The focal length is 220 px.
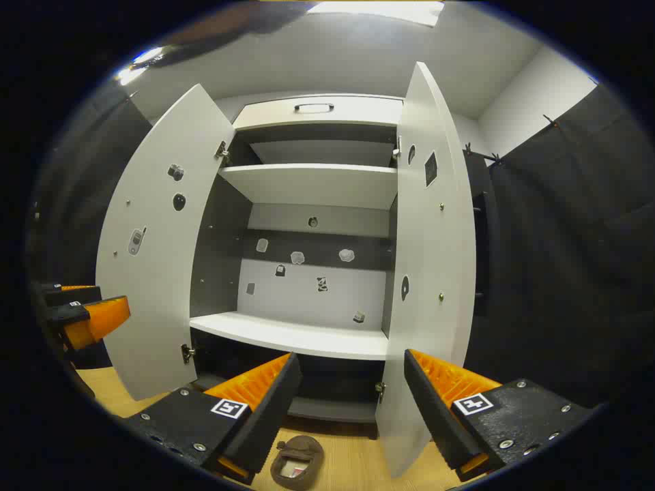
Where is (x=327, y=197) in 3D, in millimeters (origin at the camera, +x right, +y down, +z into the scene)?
(-3, -176, 688)

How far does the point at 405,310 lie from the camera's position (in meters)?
0.298

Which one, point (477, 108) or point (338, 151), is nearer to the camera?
point (338, 151)

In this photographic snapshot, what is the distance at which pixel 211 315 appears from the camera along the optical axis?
55.4 cm

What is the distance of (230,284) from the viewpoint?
672 mm

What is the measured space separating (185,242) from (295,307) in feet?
1.401

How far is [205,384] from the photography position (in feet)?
1.211

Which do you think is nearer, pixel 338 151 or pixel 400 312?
pixel 400 312

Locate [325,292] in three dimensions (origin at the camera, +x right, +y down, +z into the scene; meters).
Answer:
(-0.007, 0.176, 0.696)

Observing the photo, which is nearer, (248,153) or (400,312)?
(400,312)

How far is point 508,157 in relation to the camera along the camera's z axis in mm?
728

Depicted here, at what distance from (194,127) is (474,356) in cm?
127.8

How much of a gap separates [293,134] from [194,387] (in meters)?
0.835

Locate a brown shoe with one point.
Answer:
(297, 462)

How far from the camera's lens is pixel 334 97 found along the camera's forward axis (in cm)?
49.8

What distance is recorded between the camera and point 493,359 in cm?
59.6

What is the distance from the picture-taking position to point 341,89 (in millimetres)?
1542

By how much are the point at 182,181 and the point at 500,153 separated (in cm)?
196.7
